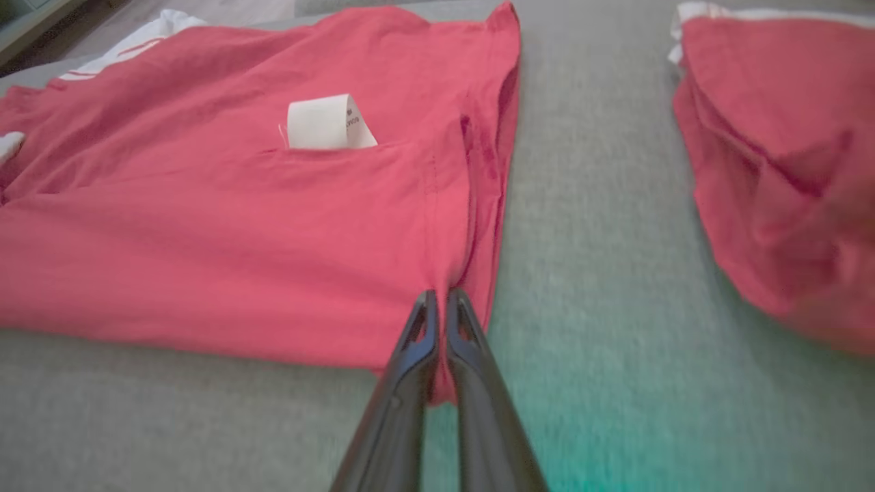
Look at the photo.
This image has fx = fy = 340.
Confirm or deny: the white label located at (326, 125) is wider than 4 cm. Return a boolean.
false
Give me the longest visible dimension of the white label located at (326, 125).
3.2 cm.
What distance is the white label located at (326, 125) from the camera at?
Roughly 13.9 cm from the viewpoint.
